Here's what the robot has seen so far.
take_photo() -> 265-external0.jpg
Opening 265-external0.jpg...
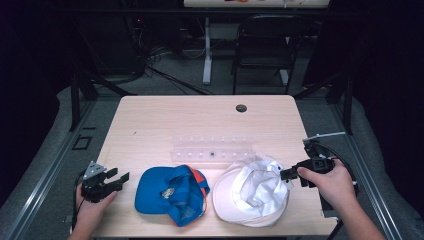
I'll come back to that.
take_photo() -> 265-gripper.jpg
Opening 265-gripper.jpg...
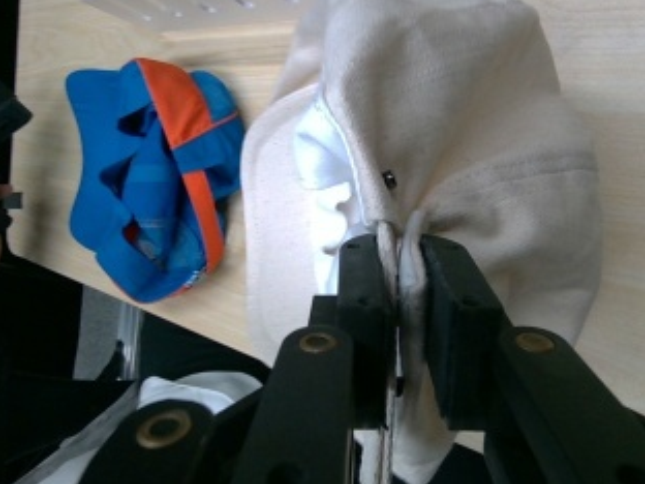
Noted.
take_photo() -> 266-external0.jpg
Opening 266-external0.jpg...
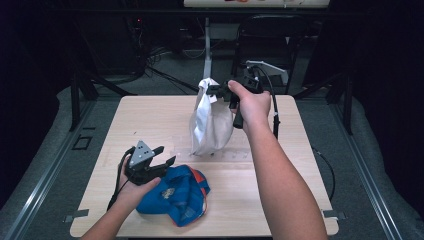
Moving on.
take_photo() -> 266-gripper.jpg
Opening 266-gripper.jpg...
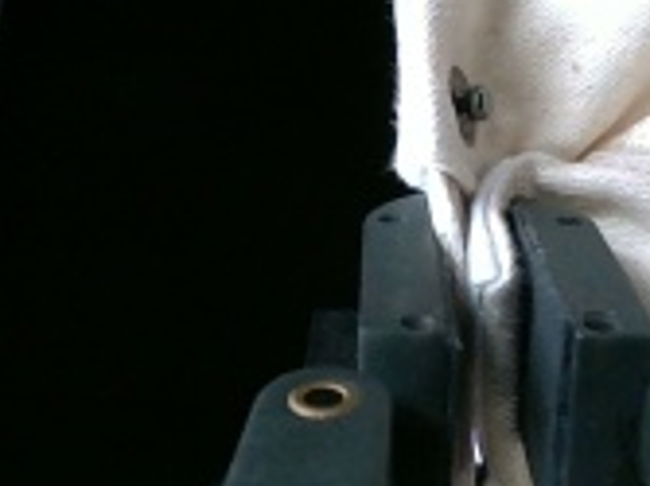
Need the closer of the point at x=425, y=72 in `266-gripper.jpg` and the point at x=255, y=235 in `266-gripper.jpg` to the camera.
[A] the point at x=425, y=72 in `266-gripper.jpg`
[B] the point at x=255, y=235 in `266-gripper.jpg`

[A]

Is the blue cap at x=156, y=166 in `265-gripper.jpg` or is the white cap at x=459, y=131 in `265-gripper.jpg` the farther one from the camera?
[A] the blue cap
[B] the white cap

[A]

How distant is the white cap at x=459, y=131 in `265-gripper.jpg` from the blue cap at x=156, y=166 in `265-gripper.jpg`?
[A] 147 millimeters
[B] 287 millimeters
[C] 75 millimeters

[B]

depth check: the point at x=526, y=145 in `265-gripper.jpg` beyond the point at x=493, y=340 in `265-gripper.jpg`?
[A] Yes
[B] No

[A]

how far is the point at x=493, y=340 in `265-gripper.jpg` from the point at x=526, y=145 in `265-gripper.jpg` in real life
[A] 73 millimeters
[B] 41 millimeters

[A]

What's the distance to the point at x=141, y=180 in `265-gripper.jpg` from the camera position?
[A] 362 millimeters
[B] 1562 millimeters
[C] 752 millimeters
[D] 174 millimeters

[A]

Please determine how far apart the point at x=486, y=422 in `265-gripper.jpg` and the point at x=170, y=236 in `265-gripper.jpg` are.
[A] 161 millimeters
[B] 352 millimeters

[B]

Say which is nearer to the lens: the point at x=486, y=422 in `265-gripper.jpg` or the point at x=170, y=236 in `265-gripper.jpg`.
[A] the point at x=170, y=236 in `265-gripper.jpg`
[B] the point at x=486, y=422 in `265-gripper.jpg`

[B]

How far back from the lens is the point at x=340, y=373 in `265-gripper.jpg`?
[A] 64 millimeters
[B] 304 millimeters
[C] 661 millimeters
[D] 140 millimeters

[A]

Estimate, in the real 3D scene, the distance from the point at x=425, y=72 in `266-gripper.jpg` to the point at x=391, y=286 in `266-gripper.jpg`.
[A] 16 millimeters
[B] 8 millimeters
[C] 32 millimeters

[C]

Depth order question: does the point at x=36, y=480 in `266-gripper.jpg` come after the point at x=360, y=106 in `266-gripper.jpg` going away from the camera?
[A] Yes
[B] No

[B]

